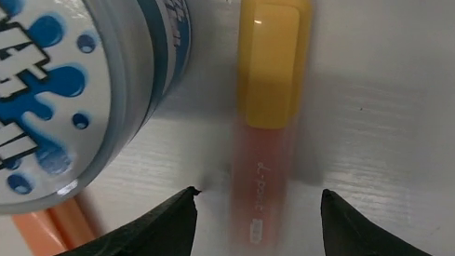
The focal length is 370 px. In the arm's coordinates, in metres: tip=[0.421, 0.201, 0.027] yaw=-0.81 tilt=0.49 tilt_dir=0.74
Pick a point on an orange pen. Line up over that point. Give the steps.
Orange pen: at (276, 15)
Where the gripper would land: (257, 198)
Gap right in the image ≈ 0.008 m
Gap up in the image ≈ 0.071 m
Image right, in the arm's axes = (cos(yaw), sin(yaw)) = (cos(-0.81), sin(-0.81)) = (0.689, -0.724)
Image up, in the arm's axes = (-sin(yaw), cos(yaw)) = (0.724, 0.689)
Move = gap right * image right + gap up * image up = 0.008 * (0.689, -0.724) + 0.071 * (0.724, 0.689) = (0.057, 0.043) m
Goal = tip + move = (0.421, 0.201) + (0.057, 0.043) = (0.478, 0.244) m
Distance to move = sqrt(0.057^2 + 0.043^2) = 0.071 m
Lined up already (within 0.02 m)? 0.071 >= 0.02, so no
